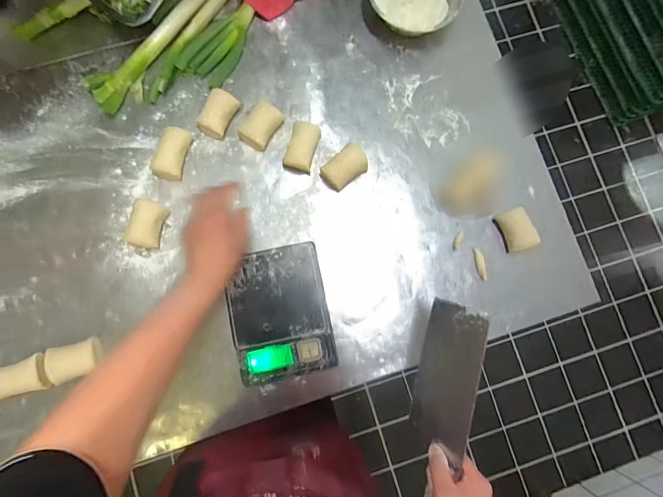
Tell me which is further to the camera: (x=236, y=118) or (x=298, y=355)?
(x=236, y=118)

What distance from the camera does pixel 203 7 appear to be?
618mm

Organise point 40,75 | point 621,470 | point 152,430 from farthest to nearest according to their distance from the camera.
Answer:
point 621,470
point 40,75
point 152,430

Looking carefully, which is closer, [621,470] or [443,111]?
[443,111]

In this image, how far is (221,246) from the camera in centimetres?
44.1

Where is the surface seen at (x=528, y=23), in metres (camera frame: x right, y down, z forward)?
(0.780, -0.895, 1.393)

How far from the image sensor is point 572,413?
129.1 centimetres

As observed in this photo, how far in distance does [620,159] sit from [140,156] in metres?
1.617

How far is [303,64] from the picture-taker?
24.91 inches

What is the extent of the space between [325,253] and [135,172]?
0.350 meters

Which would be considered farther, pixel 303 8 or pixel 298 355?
pixel 303 8

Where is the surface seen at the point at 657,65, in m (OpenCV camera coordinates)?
(1.070, -0.603, 1.153)

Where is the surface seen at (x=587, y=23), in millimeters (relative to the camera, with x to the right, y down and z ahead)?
(965, -847, 1322)

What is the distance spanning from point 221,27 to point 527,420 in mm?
1536

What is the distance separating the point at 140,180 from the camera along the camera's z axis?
59.2 cm

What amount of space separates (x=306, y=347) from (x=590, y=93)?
4.965ft

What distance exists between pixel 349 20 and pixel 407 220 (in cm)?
38.9

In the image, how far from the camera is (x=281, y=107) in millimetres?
621

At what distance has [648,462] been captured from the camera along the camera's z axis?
1214 millimetres

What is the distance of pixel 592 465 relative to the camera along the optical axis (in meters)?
1.244

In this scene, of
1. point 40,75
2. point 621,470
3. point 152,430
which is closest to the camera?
point 152,430

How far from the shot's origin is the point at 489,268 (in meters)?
0.600

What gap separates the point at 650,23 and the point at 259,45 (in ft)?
4.303
